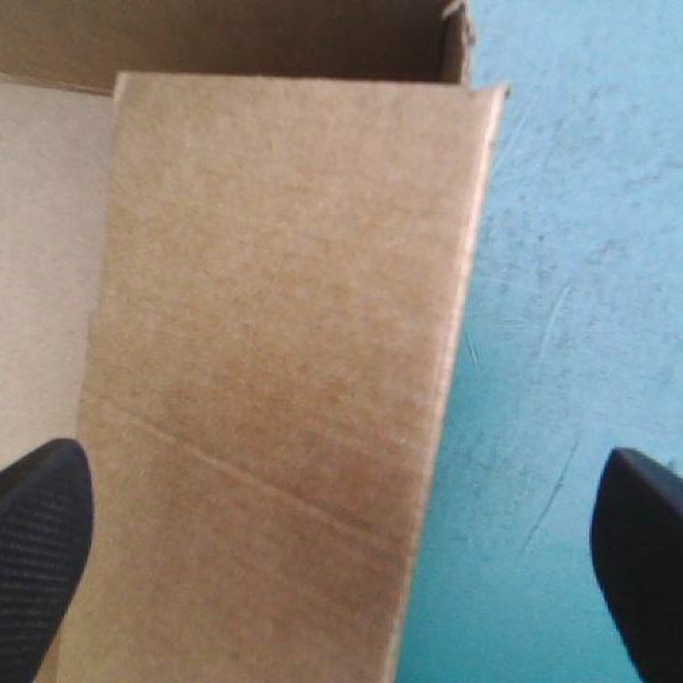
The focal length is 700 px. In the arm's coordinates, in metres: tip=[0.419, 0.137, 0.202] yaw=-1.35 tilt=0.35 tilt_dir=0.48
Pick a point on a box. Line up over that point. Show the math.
Box: pixel (251, 390)
Where the gripper would land: (348, 478)
Gap right in the picture ≈ -0.021 m
Gap up in the picture ≈ 0.015 m
Picture right, in the arm's axes = (cos(yaw), sin(yaw)) = (cos(-1.35), sin(-1.35)) = (0.219, -0.976)
Picture up, in the arm's axes = (-sin(yaw), cos(yaw)) = (0.976, 0.219)
Move = gap right × picture right + gap up × picture up = -0.021 × (0.219, -0.976) + 0.015 × (0.976, 0.219) = (0.010, 0.024) m
Target = tip + move = (0.419, 0.137) + (0.010, 0.024) = (0.429, 0.161) m
Distance to move = √(0.010² + 0.024²) = 0.026 m
Lined up before the move (within 0.02 m)? 0.026 ≥ 0.02, so no
